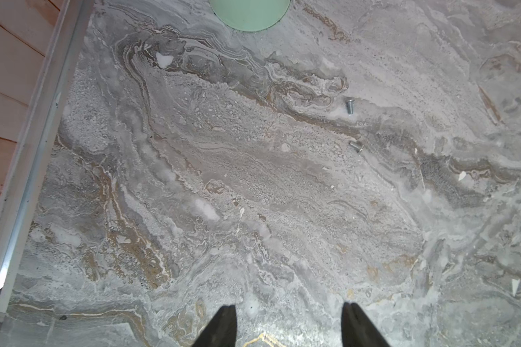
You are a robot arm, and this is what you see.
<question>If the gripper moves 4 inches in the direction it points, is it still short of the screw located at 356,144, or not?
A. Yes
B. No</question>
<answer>A.</answer>
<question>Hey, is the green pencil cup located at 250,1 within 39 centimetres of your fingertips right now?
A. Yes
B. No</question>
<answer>A.</answer>
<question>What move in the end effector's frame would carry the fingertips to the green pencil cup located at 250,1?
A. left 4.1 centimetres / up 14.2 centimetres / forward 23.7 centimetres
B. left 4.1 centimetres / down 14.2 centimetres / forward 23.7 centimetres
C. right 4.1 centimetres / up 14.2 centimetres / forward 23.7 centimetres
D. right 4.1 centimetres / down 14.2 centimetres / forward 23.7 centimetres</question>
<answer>A.</answer>
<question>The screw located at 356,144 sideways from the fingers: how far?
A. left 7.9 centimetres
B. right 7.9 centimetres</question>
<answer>B.</answer>
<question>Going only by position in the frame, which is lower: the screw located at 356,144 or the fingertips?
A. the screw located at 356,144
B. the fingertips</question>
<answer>B.</answer>
